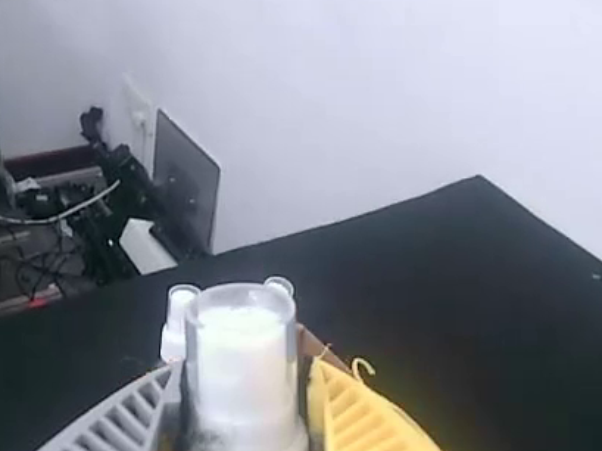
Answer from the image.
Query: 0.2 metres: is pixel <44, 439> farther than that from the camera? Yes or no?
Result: yes
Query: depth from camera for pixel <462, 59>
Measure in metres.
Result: 0.792 metres
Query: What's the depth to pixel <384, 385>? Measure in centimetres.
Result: 53.6 centimetres
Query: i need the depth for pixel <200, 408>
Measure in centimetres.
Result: 12.1 centimetres
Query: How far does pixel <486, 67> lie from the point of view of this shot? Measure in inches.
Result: 30.3 inches
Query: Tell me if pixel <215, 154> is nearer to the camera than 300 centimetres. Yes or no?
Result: yes
